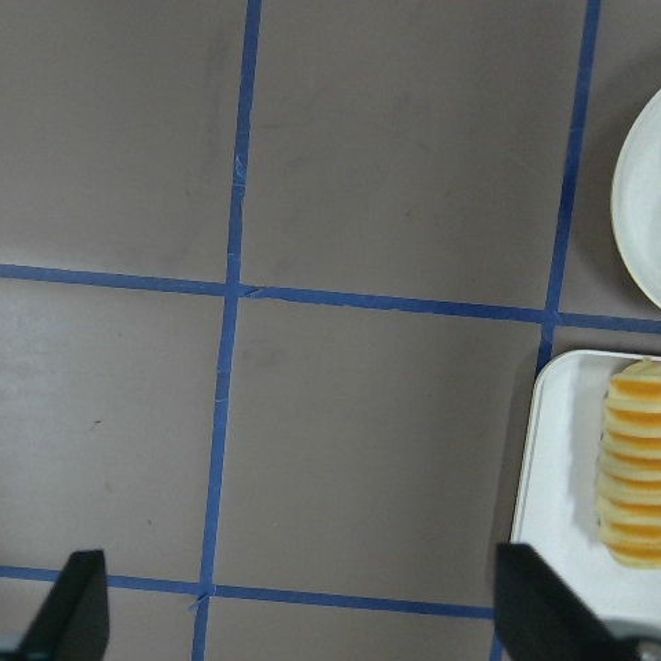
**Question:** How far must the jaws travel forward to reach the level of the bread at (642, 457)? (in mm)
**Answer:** 287

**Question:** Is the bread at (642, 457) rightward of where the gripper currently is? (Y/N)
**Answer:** Y

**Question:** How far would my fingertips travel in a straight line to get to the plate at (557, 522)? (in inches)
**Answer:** 16.2

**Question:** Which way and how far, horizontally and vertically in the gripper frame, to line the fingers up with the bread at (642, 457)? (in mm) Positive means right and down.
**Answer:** 263, 60

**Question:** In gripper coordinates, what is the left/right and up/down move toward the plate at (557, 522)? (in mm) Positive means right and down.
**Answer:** 223, 123

